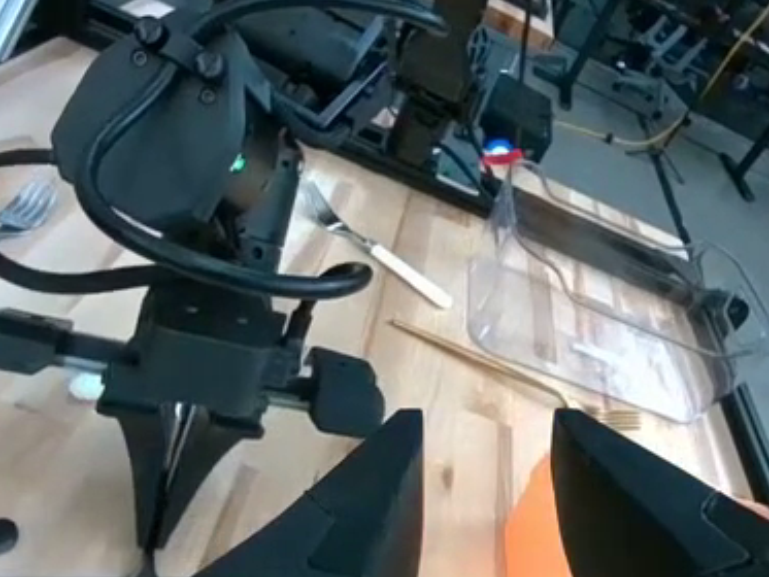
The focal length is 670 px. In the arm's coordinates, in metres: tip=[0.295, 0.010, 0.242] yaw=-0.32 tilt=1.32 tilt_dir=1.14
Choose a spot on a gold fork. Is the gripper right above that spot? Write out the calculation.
Gold fork: pixel (458, 351)
Going straight down, the gripper lands: below the image
Error right in the image ≈ 0.104 m
Error up in the image ≈ 0.351 m
Image right, in the arm's axes = (cos(yaw), sin(yaw)) = (cos(-0.32), sin(-0.32)) = (0.949, -0.315)
Image up, in the arm's axes = (-sin(yaw), cos(yaw)) = (0.315, 0.949)
Move = error right × image right + error up × image up = 0.104 × (0.949, -0.315) + 0.351 × (0.315, 0.949) = (0.209, 0.300) m
Target = tip + move = (0.295, 0.010) + (0.209, 0.300) = (0.504, 0.310) m
Length of the move = √(0.209² + 0.300²) = 0.366 m
Lined up (within 0.02 m)? 0.366 ≥ 0.02, so no
